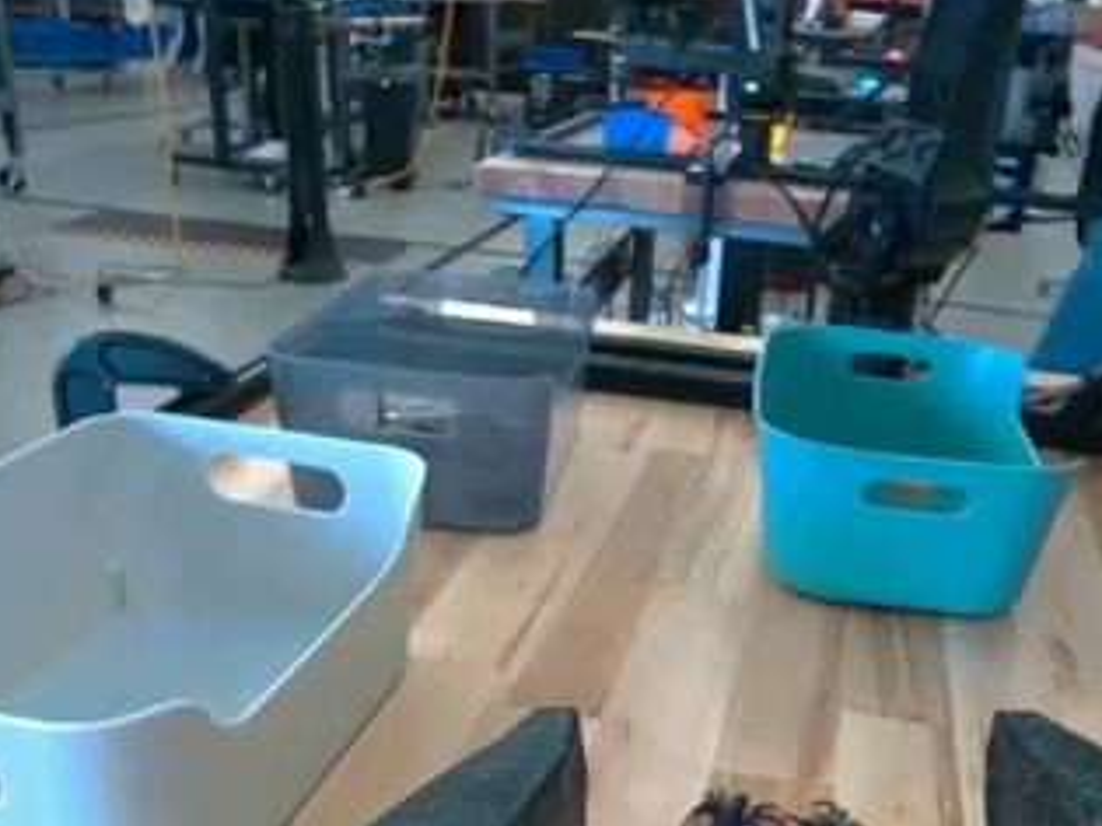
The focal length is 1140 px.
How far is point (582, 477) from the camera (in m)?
0.629
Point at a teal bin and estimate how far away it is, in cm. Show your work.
Position in the image: (960, 512)
Endpoints: (762, 454), (1067, 490)
Apparent size = sqrt((1067 - 762)^2 + (490 - 454)^2) = 307 px
Actual size: about 12.9 cm
Distance = focal length * actual size / apparent size = 1140 * 12.9 / 307 = 47.9 cm
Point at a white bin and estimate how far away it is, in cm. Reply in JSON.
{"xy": [43, 687], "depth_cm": 40.6}
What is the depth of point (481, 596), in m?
0.499
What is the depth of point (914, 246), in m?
0.684
